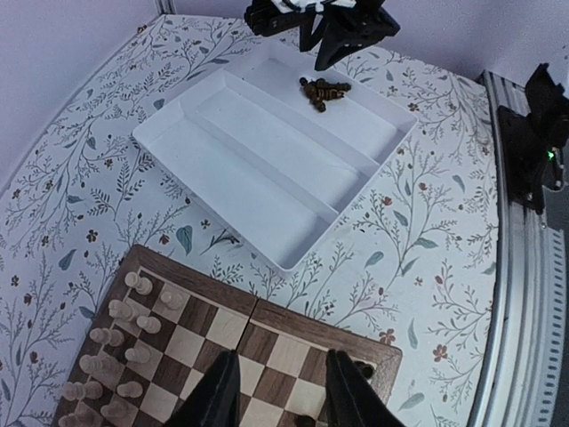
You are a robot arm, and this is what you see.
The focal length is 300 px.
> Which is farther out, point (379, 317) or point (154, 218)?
Point (154, 218).
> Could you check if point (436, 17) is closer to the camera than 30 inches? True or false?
True.
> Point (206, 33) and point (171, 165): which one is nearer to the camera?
Point (171, 165).
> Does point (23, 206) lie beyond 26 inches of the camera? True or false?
False.
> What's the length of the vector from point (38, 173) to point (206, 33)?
Approx. 15.4 inches.
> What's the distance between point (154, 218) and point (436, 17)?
Approx. 22.6 inches.
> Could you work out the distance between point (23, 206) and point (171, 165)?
Approx. 9.8 inches.
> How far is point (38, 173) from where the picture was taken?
Approx. 14.3 inches.
